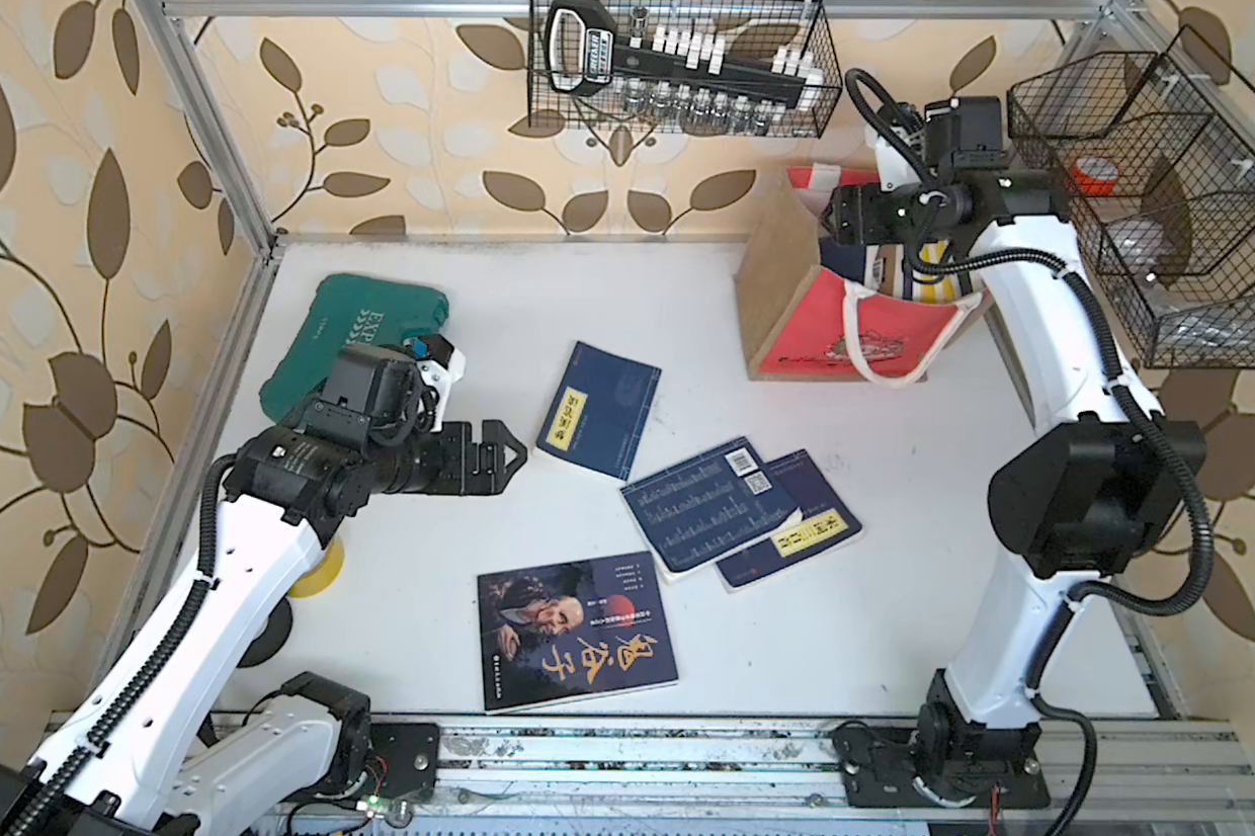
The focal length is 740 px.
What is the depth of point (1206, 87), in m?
0.791
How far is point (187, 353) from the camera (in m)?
1.049
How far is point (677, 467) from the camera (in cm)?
95.2
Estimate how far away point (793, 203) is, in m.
0.925
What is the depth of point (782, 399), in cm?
102.7
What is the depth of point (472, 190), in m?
1.183
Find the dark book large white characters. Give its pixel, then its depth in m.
(548, 634), 0.822 m
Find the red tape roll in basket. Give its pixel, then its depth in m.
(1095, 175), 0.816 m
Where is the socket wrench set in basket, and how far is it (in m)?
(593, 47), 0.862 m
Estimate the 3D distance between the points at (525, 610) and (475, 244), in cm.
59.5
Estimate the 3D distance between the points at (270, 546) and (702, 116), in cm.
67.9
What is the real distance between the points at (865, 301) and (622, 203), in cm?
46.4
